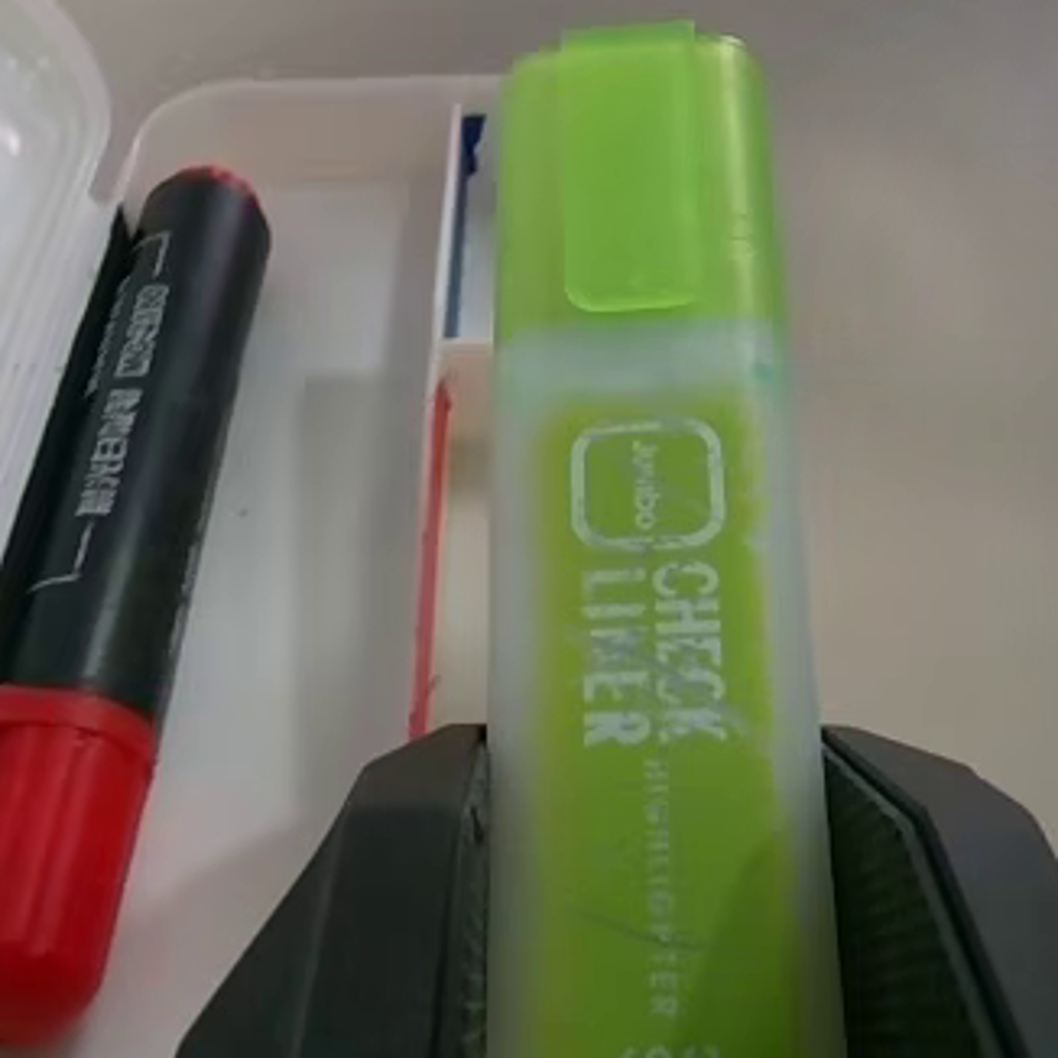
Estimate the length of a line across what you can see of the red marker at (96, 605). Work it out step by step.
Real size ~ 1.7 cm
Edges: (29, 590), (181, 624)
Size in the image = sqrt((181 - 29)**2 + (624 - 590)**2) = 156 px
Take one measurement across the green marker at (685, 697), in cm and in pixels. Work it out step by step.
Real size ~ 2.3 cm
Edges: (491, 697), (812, 697)
Size in the image = 812 - 491 = 321 px
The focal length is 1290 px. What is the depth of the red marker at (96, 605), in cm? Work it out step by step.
Distance = focal length * real size / size in the image = 1290 * 1.7 / 156 = 14.1 cm
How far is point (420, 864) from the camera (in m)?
0.075
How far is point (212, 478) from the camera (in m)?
0.161
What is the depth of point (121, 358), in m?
0.161
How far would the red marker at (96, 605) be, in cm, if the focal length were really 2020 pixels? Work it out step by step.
Distance = focal length * real size / size in the image = 2020 * 1.7 / 156 = 22.0 cm
